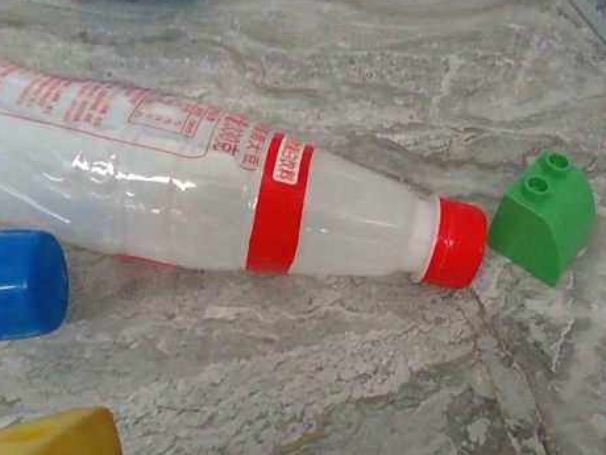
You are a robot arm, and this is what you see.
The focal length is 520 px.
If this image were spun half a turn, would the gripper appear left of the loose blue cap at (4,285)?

Yes.

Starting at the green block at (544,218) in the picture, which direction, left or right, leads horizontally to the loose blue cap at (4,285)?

Left.

